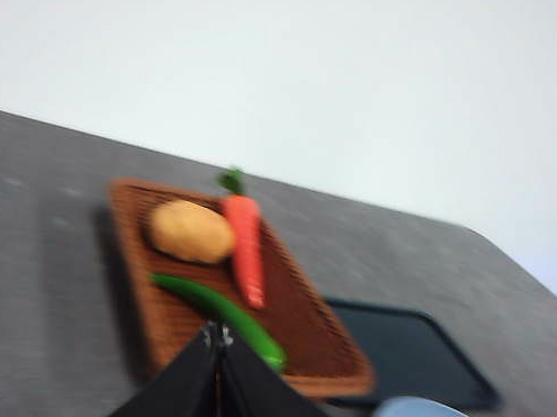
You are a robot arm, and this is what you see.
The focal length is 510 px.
Which direction of camera yaw, left or right, would take the potato farther from the middle of the image?
Answer: Right
Splitting the image down the middle, would the right piece hold more or less of the blue plate at (403, 416) than the left piece?
Answer: More
Which half of the photo could be discarded by mistake without losing the potato, left or right?
Answer: Right
